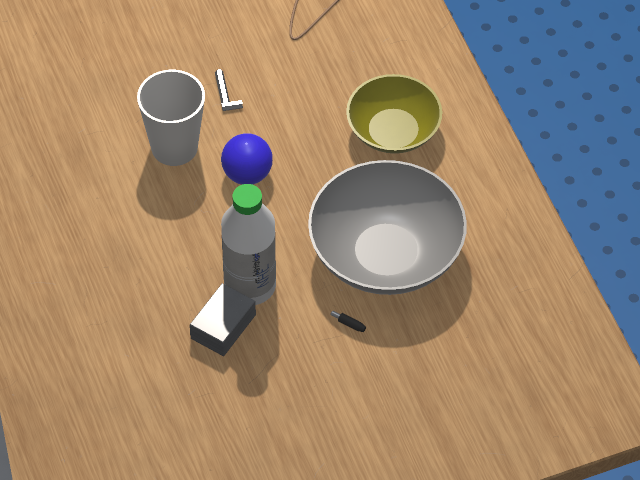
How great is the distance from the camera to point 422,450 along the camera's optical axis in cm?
269.3

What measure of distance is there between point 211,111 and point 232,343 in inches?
12.35

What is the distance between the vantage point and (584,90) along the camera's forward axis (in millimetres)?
4096

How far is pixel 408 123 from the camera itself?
2929mm

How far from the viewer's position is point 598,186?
399.0 centimetres

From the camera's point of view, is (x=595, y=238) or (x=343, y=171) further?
(x=595, y=238)

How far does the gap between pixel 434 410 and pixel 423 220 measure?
0.23m

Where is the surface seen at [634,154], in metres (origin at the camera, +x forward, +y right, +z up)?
(4.025, 0.484, 0.132)

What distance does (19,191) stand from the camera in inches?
113.31

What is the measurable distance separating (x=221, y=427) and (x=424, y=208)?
1.127 feet

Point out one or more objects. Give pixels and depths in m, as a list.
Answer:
- bowl (387,226): 2.849 m
- hex key (224,93): 2.947 m

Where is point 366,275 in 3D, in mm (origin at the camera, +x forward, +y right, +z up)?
(2811, 50, -38)

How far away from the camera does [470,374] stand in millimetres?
2746

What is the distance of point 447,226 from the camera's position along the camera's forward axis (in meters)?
2.83

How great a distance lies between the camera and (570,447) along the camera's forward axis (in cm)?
269.6

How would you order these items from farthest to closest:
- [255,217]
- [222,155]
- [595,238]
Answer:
[595,238] > [222,155] > [255,217]

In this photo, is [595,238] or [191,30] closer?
[191,30]

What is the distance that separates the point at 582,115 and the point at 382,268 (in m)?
1.31
